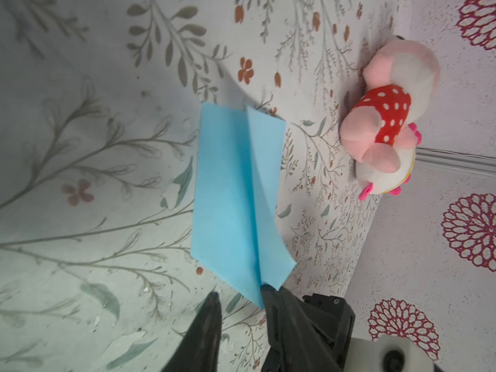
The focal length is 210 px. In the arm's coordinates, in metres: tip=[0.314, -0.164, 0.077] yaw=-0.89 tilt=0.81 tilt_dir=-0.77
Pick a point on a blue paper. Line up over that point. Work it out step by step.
Blue paper: at (237, 244)
Going straight down, the gripper lands at: (171, 236)
Gap right in the image: about 0.057 m
Gap up in the image: about -0.036 m
Image right, in the arm's axes = (cos(yaw), sin(yaw)) = (cos(-0.89), sin(-0.89)) = (0.629, -0.777)
Image up, in the arm's axes = (-sin(yaw), cos(yaw)) = (0.777, 0.629)
Move = gap right * image right + gap up * image up = 0.057 * (0.629, -0.777) + (-0.036) * (0.777, 0.629) = (0.008, -0.067) m
Goal = tip + move = (0.314, -0.164) + (0.008, -0.067) = (0.322, -0.231) m
Distance to move = sqrt(0.008^2 + (-0.067)^2) = 0.067 m
Lined up already (within 0.02 m)? 0.067 >= 0.02, so no
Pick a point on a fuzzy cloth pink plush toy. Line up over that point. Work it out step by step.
Fuzzy cloth pink plush toy: at (378, 137)
Going straight down, the gripper lands at: (171, 236)
Gap right in the image: about 0.259 m
Gap up in the image: about 0.037 m
Image right, in the arm's axes = (cos(yaw), sin(yaw)) = (cos(-0.89), sin(-0.89)) = (0.629, -0.777)
Image up, in the arm's axes = (-sin(yaw), cos(yaw)) = (0.777, 0.629)
Move = gap right * image right + gap up * image up = 0.259 * (0.629, -0.777) + 0.037 * (0.777, 0.629) = (0.192, -0.178) m
Goal = tip + move = (0.314, -0.164) + (0.192, -0.178) = (0.506, -0.342) m
Distance to move = sqrt(0.192^2 + (-0.178)^2) = 0.262 m
Lined up already (within 0.02 m)? 0.262 >= 0.02, so no
